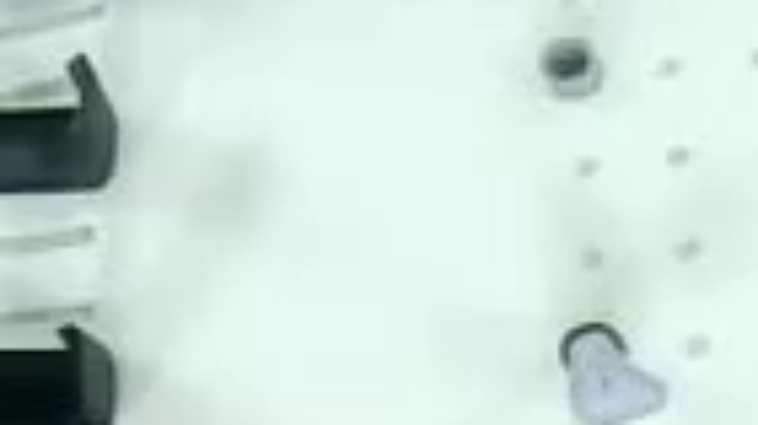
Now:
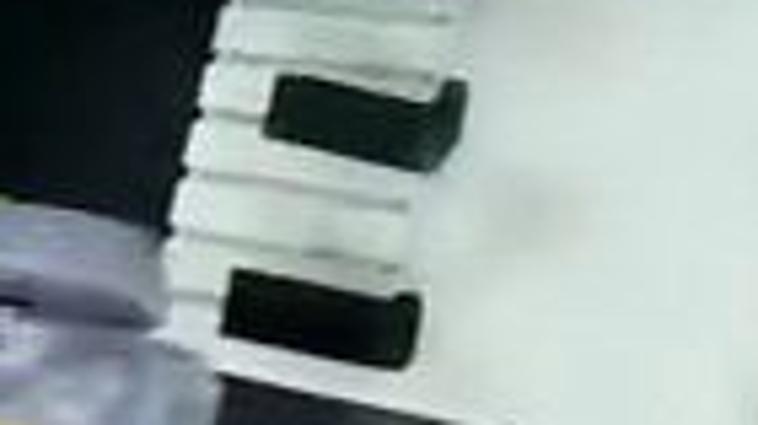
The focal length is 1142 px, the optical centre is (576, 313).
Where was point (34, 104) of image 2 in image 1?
out of view
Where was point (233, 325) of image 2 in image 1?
out of view
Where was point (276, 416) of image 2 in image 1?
out of view
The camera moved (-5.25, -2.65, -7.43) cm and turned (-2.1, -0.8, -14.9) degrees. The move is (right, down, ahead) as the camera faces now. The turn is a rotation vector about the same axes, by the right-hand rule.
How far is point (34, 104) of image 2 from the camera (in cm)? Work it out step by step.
Match in image 1: out of view, so can't triangulate
Depth by eye ≈ 36.7 cm
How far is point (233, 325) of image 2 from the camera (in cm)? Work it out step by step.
Match in image 1: out of view, so can't triangulate
Depth by eye ≈ 31.2 cm
